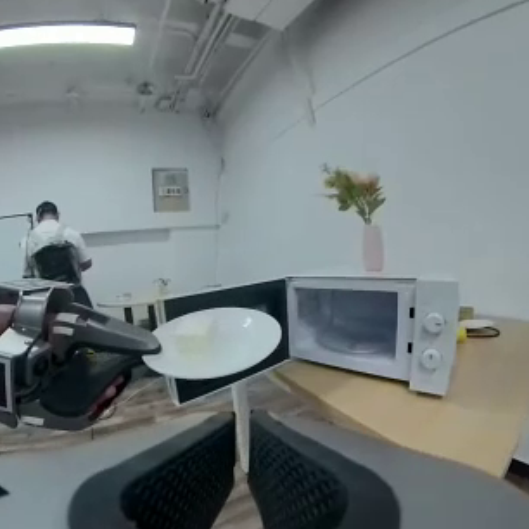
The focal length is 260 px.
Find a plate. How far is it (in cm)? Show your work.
Location: (204, 344)
Endpoints: (162, 352), (281, 332)
Apparent size = sqrt((281 - 162)^2 + (352 - 332)^2) = 121 px
Physical size: about 12.7 cm
Depth = focal length * physical size / apparent size = 260 * 12.7 / 121 = 27.3 cm
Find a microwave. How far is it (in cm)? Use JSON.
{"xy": [382, 325], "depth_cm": 57.9}
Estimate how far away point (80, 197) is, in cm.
261.9
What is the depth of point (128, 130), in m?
2.801
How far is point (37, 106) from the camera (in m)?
2.254
